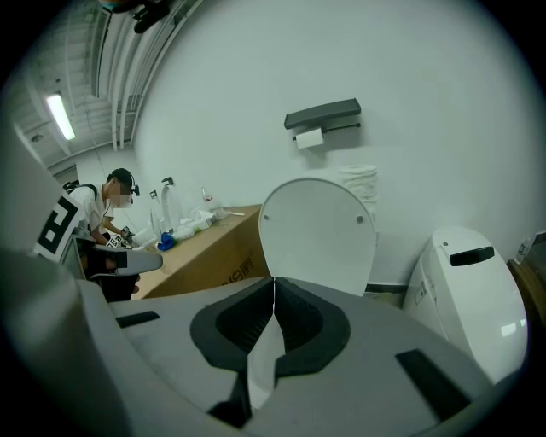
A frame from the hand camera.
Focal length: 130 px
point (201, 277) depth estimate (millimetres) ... 432
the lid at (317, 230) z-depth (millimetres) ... 345
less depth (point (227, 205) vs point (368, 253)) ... point (368, 253)
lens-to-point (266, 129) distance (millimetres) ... 570
